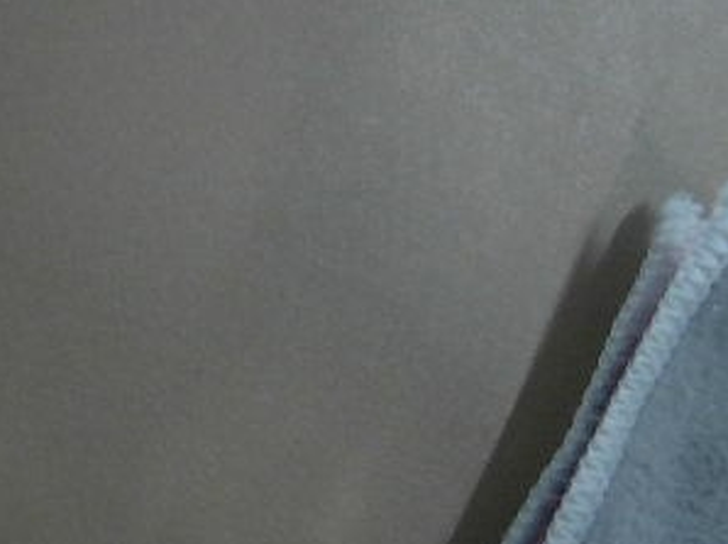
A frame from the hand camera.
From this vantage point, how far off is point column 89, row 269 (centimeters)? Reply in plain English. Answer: The z-distance from the camera to point column 89, row 269 is 15.0 centimeters.
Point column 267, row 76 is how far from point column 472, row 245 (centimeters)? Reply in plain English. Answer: The direct distance between point column 472, row 245 and point column 267, row 76 works out to 4.1 centimeters.
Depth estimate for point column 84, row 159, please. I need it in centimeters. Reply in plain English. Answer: Point column 84, row 159 lies at roughly 15.0 centimeters from the camera.
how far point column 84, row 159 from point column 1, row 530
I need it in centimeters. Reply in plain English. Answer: The real-world distance between point column 84, row 159 and point column 1, row 530 is approximately 4.8 centimeters.
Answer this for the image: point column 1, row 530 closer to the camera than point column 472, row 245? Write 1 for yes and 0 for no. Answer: 1
